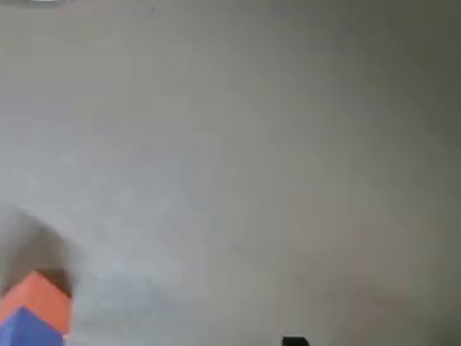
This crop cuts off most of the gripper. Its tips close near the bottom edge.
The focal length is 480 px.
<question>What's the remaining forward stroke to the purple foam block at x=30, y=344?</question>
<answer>0.276 m.</answer>
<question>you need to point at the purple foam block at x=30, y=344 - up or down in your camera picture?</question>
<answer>Down.</answer>
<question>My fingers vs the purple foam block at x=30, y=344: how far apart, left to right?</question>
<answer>Left: 0.126 m.</answer>
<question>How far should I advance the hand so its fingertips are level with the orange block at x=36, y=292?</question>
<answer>0.336 m.</answer>
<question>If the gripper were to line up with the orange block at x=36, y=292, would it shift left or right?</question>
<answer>Left.</answer>
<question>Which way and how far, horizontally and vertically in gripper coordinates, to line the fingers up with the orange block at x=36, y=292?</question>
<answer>Left: 0.137 m, then down: 0.110 m.</answer>
